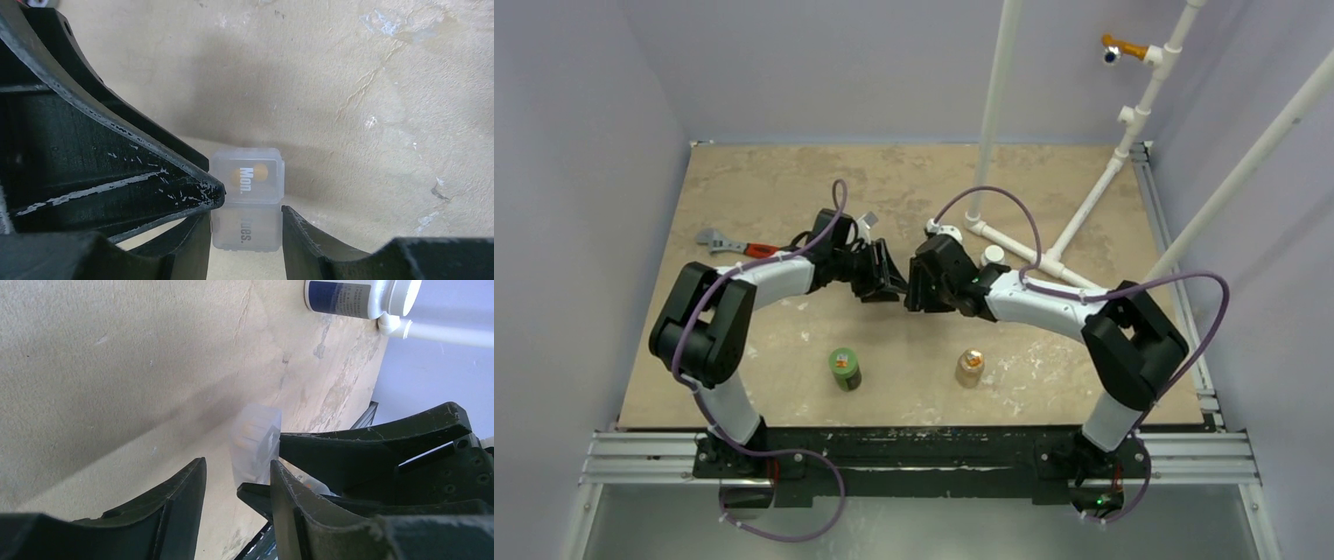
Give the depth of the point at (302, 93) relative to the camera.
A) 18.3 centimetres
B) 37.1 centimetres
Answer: A
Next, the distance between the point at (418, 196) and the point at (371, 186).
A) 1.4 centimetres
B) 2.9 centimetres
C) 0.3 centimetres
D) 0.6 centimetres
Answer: B
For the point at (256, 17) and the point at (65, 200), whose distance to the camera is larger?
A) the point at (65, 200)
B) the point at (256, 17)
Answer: B
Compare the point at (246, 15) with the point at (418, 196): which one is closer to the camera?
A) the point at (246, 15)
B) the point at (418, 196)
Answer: B
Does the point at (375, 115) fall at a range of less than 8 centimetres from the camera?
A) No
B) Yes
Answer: A
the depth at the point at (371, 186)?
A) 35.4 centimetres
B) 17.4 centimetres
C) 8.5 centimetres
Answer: B
